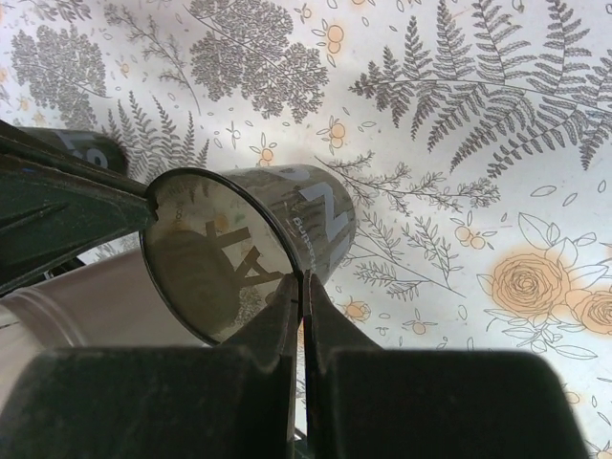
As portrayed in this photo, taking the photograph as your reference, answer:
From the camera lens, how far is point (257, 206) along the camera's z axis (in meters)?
0.14

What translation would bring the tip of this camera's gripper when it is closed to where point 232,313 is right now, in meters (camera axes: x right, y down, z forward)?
(-0.035, 0.021, 0.039)

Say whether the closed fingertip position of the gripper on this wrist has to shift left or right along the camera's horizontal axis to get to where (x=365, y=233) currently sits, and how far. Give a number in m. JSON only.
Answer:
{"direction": "right", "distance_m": 0.043}

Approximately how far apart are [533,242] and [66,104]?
0.44m

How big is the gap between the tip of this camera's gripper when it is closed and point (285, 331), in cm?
6.1

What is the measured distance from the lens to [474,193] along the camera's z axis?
225mm

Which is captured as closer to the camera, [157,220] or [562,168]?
[157,220]

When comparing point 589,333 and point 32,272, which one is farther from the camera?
point 589,333

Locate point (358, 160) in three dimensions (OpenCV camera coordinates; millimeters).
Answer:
(35, -50, 254)

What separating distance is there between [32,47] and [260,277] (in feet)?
1.28

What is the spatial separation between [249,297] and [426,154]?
0.454 ft

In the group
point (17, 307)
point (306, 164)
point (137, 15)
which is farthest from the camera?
point (137, 15)

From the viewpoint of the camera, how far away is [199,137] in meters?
0.31

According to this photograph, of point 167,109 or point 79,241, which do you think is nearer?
point 79,241

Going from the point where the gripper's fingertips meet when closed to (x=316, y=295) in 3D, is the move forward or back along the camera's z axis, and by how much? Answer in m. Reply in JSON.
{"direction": "back", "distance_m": 0.034}

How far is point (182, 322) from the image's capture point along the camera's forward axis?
0.612 feet

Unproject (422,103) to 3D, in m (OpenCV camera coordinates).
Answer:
(0.070, -0.078, 0.225)

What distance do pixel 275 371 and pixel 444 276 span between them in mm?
227

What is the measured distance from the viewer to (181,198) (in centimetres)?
17.5

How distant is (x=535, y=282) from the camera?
0.22 m

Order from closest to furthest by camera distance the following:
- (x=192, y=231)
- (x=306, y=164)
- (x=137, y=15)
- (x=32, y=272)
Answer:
(x=32, y=272) → (x=192, y=231) → (x=306, y=164) → (x=137, y=15)

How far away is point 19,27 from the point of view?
385 mm

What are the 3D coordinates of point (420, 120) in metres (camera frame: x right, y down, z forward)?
(0.069, -0.069, 0.228)

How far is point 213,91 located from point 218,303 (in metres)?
0.18

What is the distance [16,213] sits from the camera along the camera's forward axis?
14.6cm

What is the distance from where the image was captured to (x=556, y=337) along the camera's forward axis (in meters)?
0.23

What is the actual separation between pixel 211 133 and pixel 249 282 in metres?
0.17
